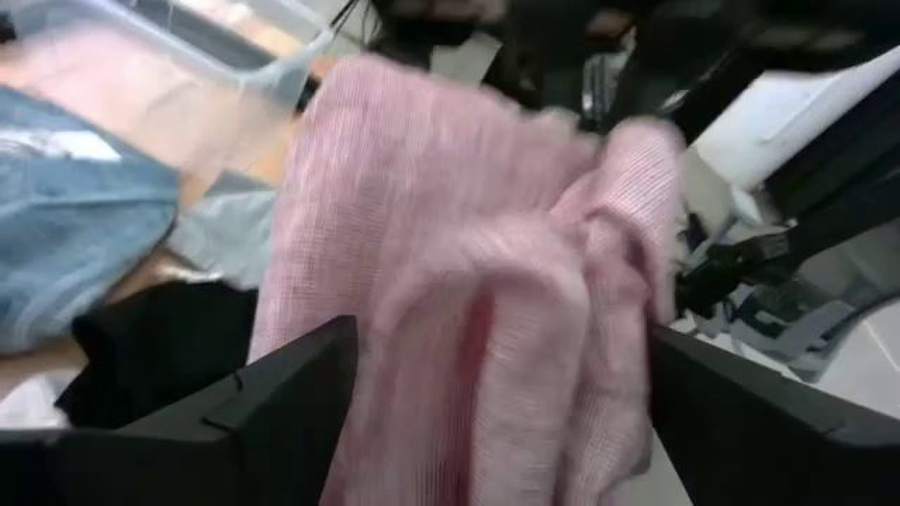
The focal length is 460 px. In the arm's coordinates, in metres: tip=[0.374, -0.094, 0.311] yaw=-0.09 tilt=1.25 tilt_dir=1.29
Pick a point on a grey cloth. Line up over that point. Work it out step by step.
Grey cloth: at (222, 229)
Going straight down, the gripper lands at: (495, 338)
Offset right in the picture ~ -0.118 m
Offset up in the picture ~ 0.286 m
Picture right, in the arm's axes = (cos(yaw), sin(yaw)) = (cos(-0.09), sin(-0.09)) = (0.996, -0.090)
Picture up, in the arm's axes = (-sin(yaw), cos(yaw)) = (0.090, 0.996)
Move = offset right * picture right + offset up * picture up = -0.118 * (0.996, -0.090) + 0.286 * (0.090, 0.996) = (-0.092, 0.295) m
Goal = tip + move = (0.374, -0.094) + (-0.092, 0.295) = (0.282, 0.201) m
Length of the move = sqrt((-0.092)**2 + 0.295**2) = 0.309 m
Lined up already (within 0.02 m)? 0.309 >= 0.02, so no
